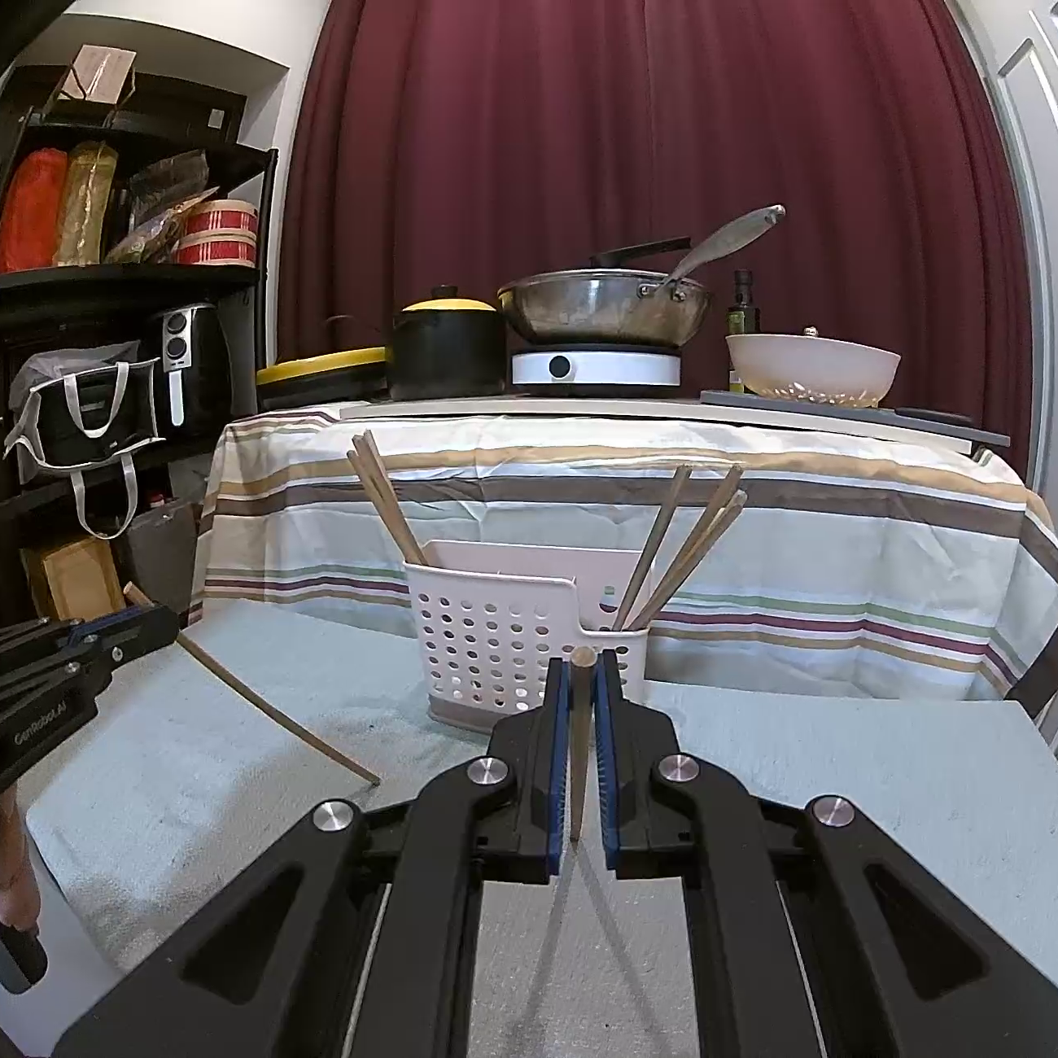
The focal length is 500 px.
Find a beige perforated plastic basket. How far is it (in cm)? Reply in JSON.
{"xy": [500, 611], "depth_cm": 34.8}
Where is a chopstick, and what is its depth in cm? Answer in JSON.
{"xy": [627, 601], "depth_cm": 33.4}
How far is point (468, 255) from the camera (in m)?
1.00
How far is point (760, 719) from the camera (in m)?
0.39
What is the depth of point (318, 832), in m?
0.06
